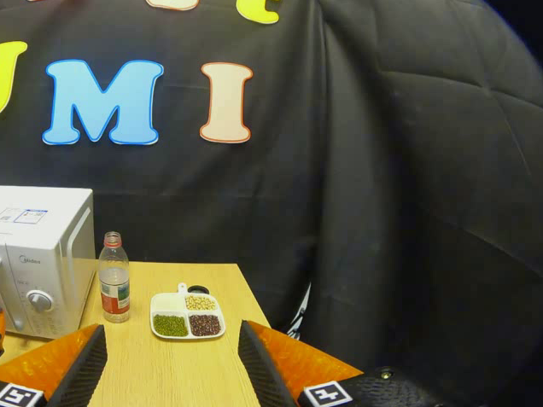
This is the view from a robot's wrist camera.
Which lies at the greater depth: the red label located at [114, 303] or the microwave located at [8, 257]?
Looks like the red label.
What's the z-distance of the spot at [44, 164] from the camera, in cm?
58.4 cm from the camera.
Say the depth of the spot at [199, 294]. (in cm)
59.4 cm or so.
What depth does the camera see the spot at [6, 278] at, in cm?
The spot at [6, 278] sits about 24.3 cm away.
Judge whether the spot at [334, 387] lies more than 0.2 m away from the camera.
nope
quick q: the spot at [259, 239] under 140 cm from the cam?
yep
